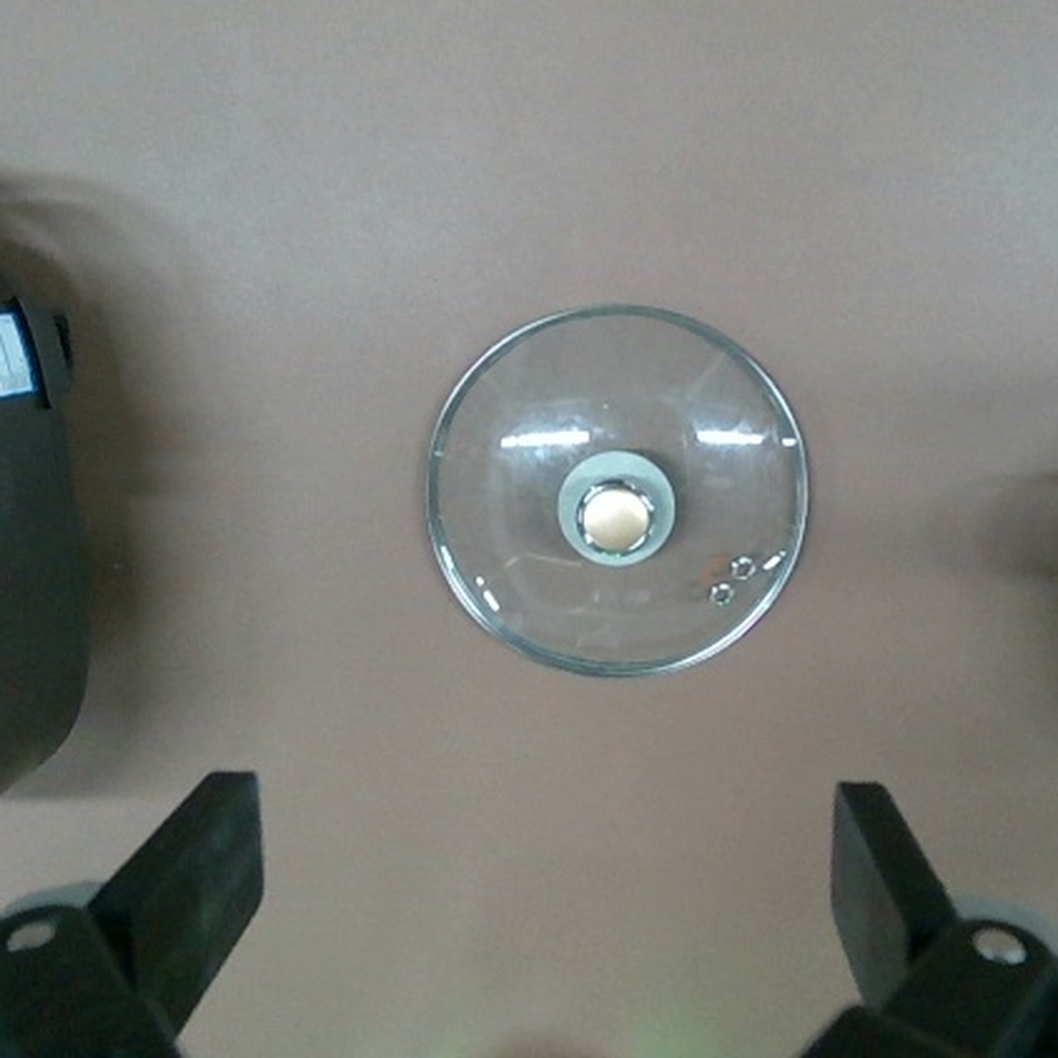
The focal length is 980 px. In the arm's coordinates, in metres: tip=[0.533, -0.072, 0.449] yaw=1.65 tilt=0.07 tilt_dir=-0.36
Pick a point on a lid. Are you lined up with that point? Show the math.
Lid: pixel (615, 457)
Going straight down, the gripper lands at: (612, 468)
Gap right in the image ≈ 0.001 m
Gap up in the image ≈ 0.005 m
Image right, in the arm's axes = (cos(yaw), sin(yaw)) = (cos(1.65), sin(1.65)) = (-0.079, 0.997)
Image up, in the arm's axes = (-sin(yaw), cos(yaw)) = (-0.997, -0.079)
Move = gap right × image right + gap up × image up = 0.001 × (-0.079, 0.997) + 0.005 × (-0.997, -0.079) = (-0.005, 0.001) m
New position = tip + move = (0.533, -0.072) + (-0.005, 0.001) = (0.528, -0.071) m
Length of the move = √((-0.005)² + 0.001²) = 0.005 m
Lined up (within 0.02 m)? 0.005 < 0.02, so yes
